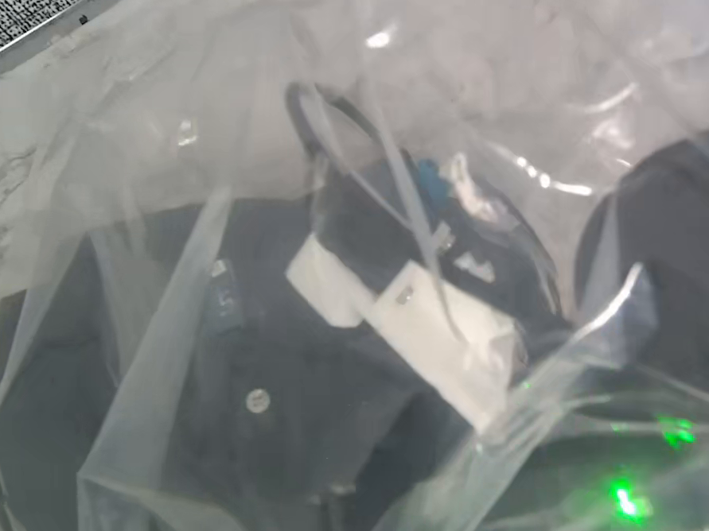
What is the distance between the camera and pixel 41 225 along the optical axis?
0.370 metres

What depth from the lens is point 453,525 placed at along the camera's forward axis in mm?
163

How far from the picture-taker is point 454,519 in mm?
166

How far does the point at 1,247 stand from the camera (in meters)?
0.374

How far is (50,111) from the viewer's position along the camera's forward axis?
0.391 meters

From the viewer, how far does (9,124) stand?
0.392 m

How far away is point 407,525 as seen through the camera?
19.3 centimetres

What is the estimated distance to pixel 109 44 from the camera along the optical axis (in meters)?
0.395
